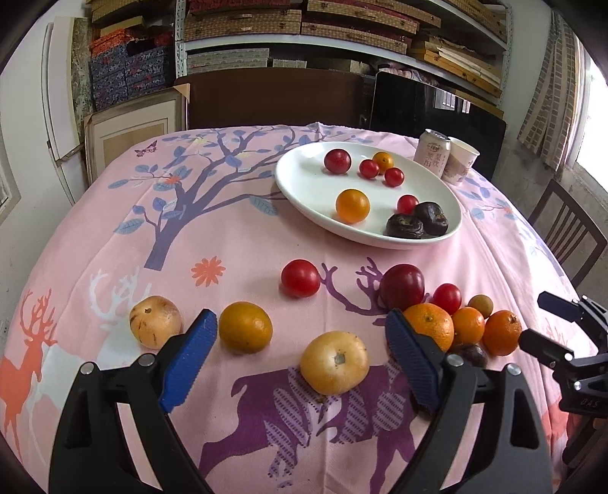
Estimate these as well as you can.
Measured from the camera, the spot at 211,269 is 20.1 cm away.
The 3D distance between the spot at 211,269 and the spot at 244,346 comes to 9.0 cm.
The picture puts the spot at 333,404 at a depth of 13.1 cm.
The direct distance between the spot at 209,400 and the spot at 137,163 works out to 43.8 cm.
The distance between the lens and the spot at 244,346 is 13.7 cm.
Seen from the camera, the spot at 293,215 lies at a depth of 26.5 cm.
